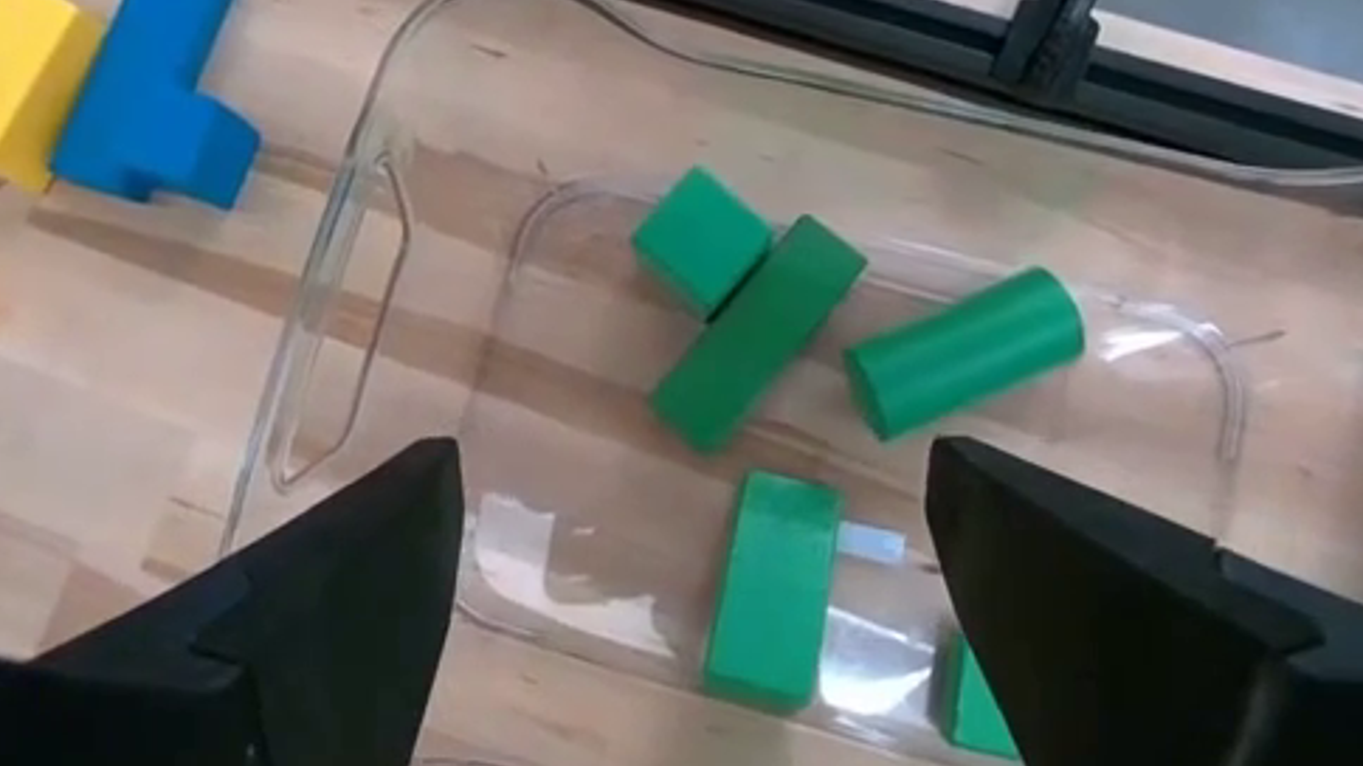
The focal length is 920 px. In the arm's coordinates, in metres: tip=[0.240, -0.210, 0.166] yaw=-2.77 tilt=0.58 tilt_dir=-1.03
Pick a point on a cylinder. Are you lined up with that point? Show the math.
Cylinder: pixel (961, 350)
Spot straight below the gripper: (718, 498)
Error right in the image ≈ 0.069 m
Error up in the image ≈ 0.041 m
Image right, in the arm's axes = (cos(yaw), sin(yaw)) = (cos(-2.77), sin(-2.77)) = (-0.932, -0.363)
Image up, in the arm's axes = (-sin(yaw), cos(yaw)) = (0.363, -0.932)
Move = error right × image right + error up × image up = 0.069 × (-0.932, -0.363) + 0.041 × (0.363, -0.932) = (-0.049, -0.063) m
New position = tip + move = (0.240, -0.210) + (-0.049, -0.063) = (0.191, -0.273) m
Length of the move = √((-0.049)² + (-0.063)²) = 0.080 m
Lined up (within 0.02 m)? 0.080 ≥ 0.02, so no
